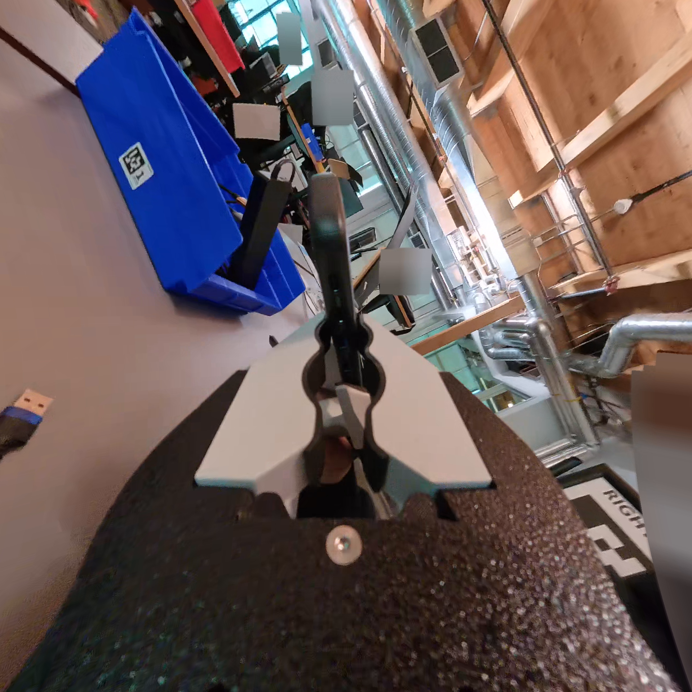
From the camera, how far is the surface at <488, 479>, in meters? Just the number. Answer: 0.065
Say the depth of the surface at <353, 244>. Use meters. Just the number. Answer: 2.269
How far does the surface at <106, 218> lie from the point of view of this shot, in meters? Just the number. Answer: 0.270
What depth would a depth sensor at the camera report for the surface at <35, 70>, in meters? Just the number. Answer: 0.273
